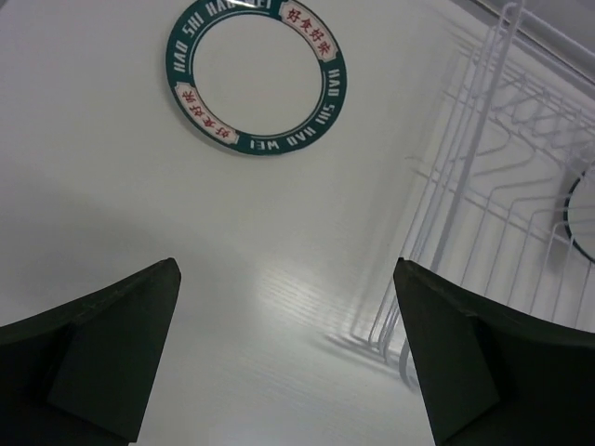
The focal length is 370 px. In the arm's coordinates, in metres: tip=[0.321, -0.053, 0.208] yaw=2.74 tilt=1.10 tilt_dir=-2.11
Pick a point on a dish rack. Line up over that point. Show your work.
Dish rack: at (517, 144)
Where the gripper would land: (235, 287)
Offset right in the picture ~ 0.333 m
Offset up in the picture ~ 0.171 m
Picture right, in the arm's axes = (cos(yaw), sin(yaw)) = (cos(2.74), sin(2.74)) = (-0.920, 0.391)
Picture up, in the arm's axes = (-sin(yaw), cos(yaw)) = (-0.391, -0.920)
Move = offset right * picture right + offset up * picture up = 0.333 * (-0.920, 0.391) + 0.171 * (-0.391, -0.920) = (-0.373, -0.027) m
New position = tip + move = (0.321, -0.053) + (-0.373, -0.027) = (-0.052, -0.080) m
Distance to move = sqrt((-0.373)**2 + (-0.027)**2) = 0.374 m
Lined up before the move (within 0.02 m)? 0.374 >= 0.02, so no
